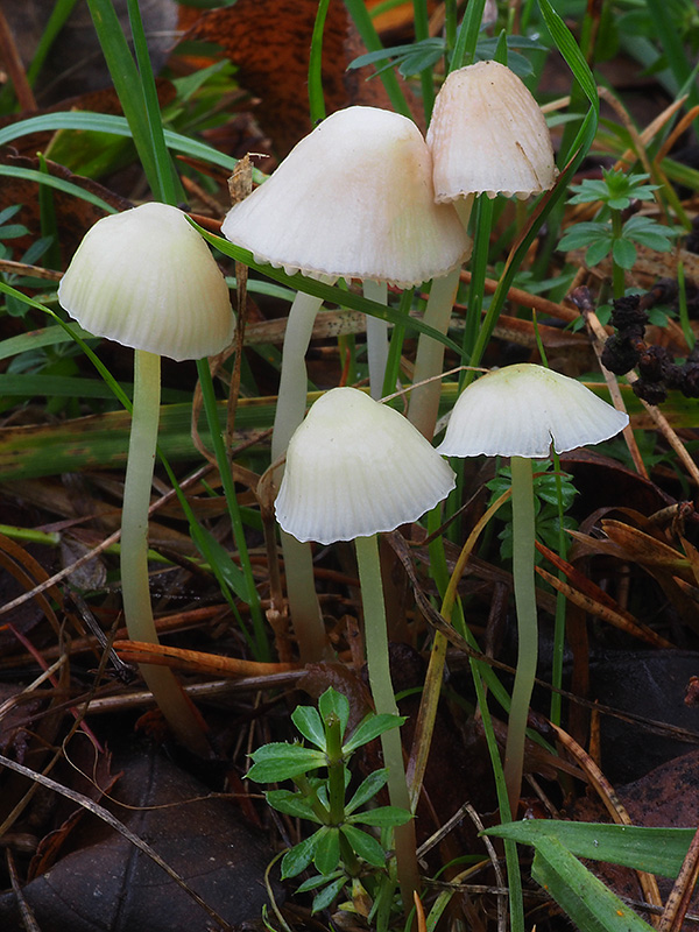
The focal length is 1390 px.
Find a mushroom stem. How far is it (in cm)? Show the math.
Pixel: (139, 552)
Edge pixels: (135, 353), (195, 752)
Size in pixels = √((195 − 135)² + (752 − 353)²) = 403 px
True size ≈ 5.1 cm
Distance from the camera = focal length × true size ÷ size in pixels = 1390 × 5.1 ÷ 403 = 17.6 cm
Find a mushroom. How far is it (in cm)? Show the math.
Pixel: (343, 237)
Edge pixels: (305, 656), (371, 111)
Size in pixels = √((371 − 305)² + (656 − 111)²) = 549 px
True size ≈ 6.0 cm
Distance from the camera = focal length × true size ÷ size in pixels = 1390 × 6.0 ÷ 549 = 15.2 cm
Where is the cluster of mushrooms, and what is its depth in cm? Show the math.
Pixel: (350, 435)
Edge pixels: (361, 108), (402, 883)
Size in pixels = √((402 − 361)² + (883 − 108)²) = 776 px
True size ≈ 8.5 cm
Distance from the camera = focal length × true size ÷ size in pixels = 1390 × 8.5 ÷ 776 = 15.2 cm
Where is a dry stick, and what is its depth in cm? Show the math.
Pixel: (608, 804)
Edge pixels: (550, 722), (662, 904)
Size in pixels = √((662 − 550)² + (904 − 722)²) = 214 px
True size ≈ 2.5 cm
Distance from the camera = focal length × true size ÷ size in pixels = 1390 × 2.5 ÷ 214 = 16.2 cm
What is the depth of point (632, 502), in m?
0.19
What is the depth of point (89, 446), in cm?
20.6
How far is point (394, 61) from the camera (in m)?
0.19
